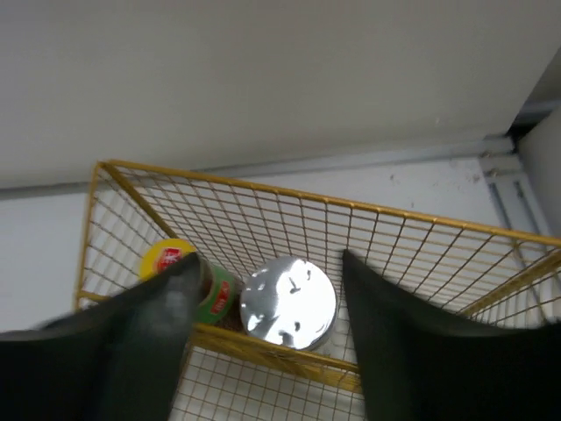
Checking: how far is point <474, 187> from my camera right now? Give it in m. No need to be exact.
0.43 m.
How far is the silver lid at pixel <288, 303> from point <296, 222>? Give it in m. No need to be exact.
0.24 m.
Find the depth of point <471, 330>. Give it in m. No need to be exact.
0.06 m.
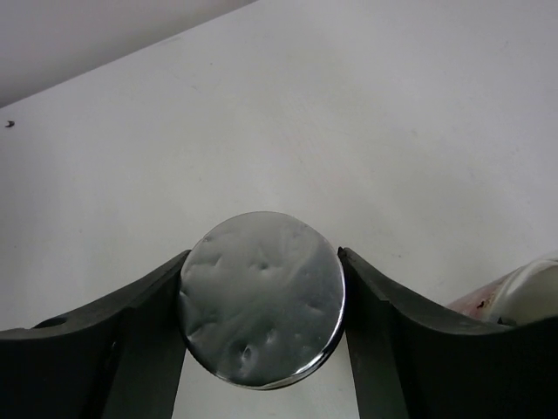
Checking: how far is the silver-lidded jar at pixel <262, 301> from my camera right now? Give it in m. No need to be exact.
0.11 m.
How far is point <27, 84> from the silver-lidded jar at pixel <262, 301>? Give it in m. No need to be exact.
0.43 m.
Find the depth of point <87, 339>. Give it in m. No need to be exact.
0.07 m.
